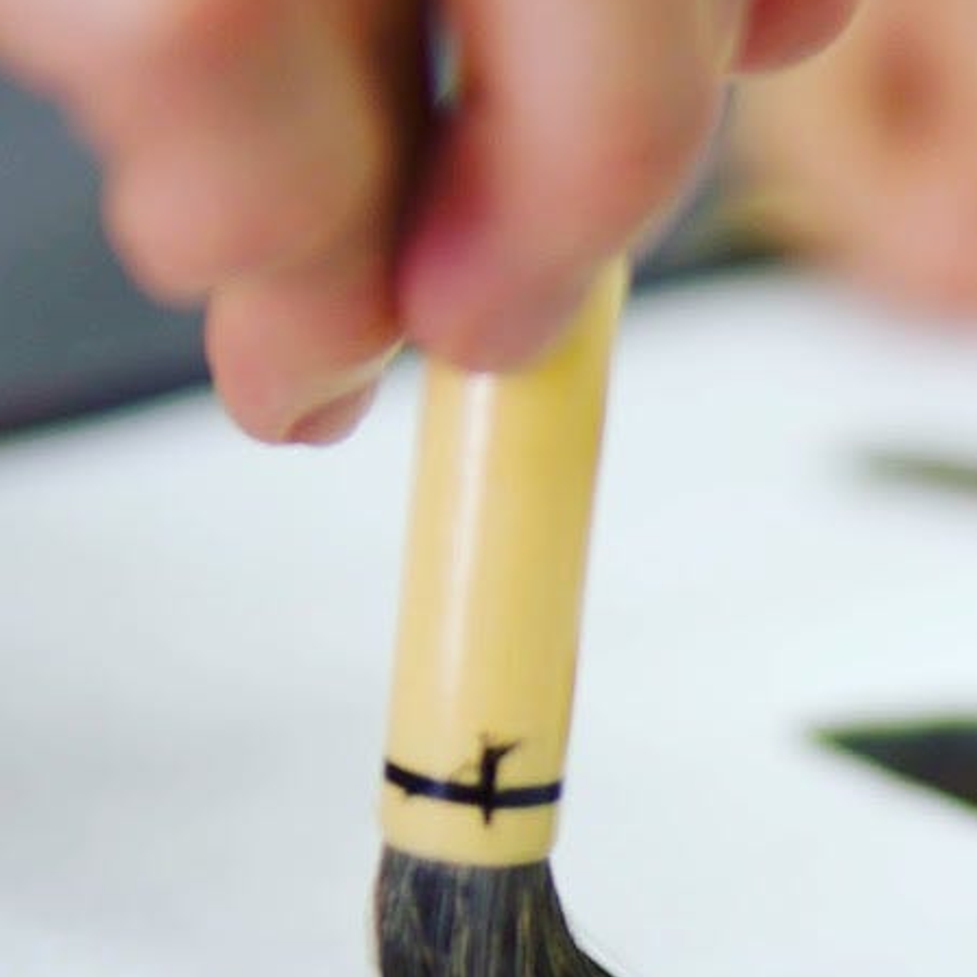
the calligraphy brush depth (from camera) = 28.6 centimetres.
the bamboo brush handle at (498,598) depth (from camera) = 27.8 centimetres.
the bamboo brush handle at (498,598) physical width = 1.2 centimetres.
